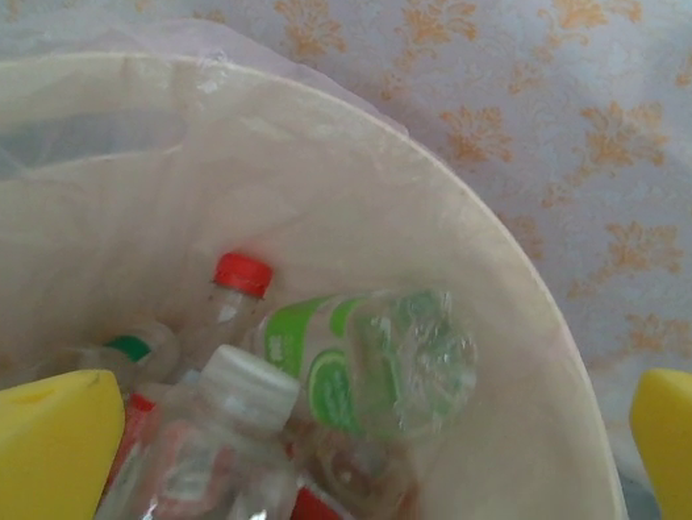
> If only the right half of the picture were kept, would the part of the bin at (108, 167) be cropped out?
yes
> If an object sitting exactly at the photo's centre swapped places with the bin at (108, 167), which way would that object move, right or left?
left
